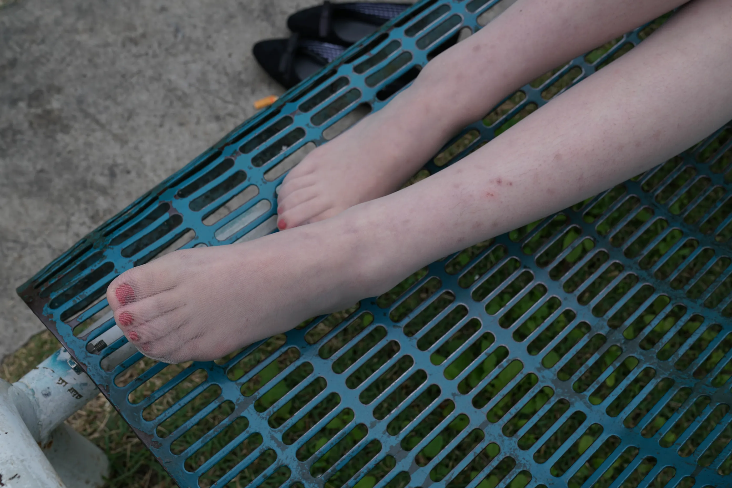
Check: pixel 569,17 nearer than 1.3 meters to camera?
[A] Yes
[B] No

A

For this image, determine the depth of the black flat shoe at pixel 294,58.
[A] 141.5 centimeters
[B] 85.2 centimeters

B

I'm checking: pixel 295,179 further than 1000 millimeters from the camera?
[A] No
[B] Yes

A

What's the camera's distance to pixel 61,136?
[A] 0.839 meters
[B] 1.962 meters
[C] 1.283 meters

A

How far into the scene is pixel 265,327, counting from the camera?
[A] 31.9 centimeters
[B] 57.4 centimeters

B

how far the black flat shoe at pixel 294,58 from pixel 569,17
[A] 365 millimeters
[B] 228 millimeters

A

